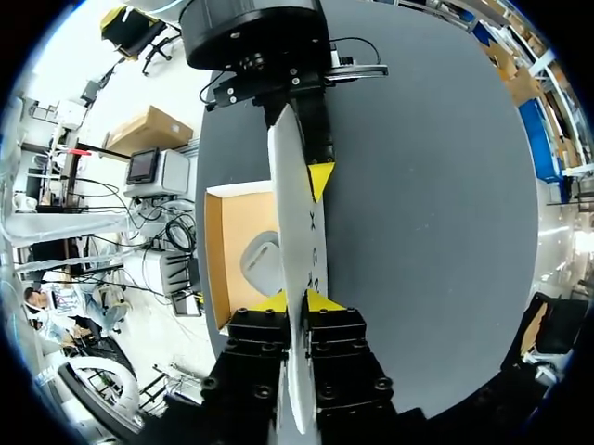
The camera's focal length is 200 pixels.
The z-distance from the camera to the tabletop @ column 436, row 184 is 0.220 m.
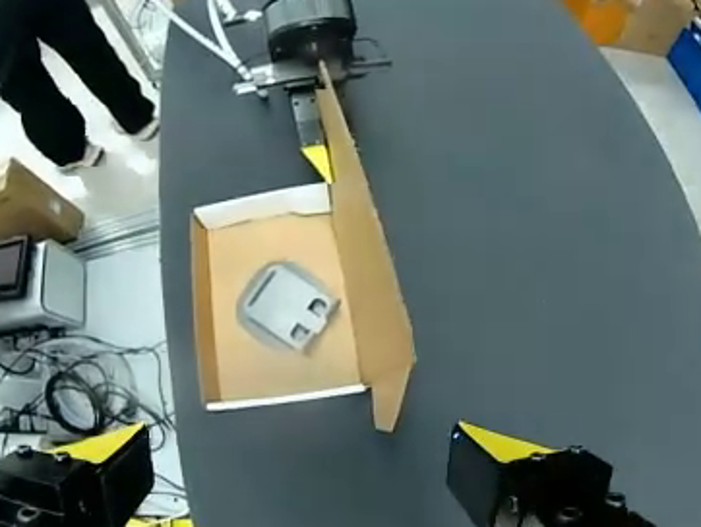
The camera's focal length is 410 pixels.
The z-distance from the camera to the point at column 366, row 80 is 0.494 m.
